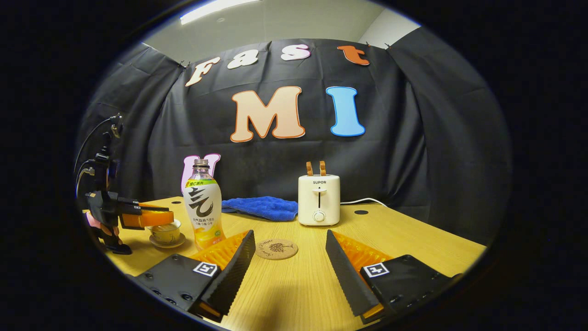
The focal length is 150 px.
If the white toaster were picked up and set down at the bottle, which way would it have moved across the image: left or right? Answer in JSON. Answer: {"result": "left"}
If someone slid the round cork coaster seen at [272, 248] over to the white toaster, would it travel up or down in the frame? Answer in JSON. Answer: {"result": "up"}
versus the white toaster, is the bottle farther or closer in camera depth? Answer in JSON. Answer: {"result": "closer"}
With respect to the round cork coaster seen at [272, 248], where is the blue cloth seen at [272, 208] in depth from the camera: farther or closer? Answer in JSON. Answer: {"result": "farther"}
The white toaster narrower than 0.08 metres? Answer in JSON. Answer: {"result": false}
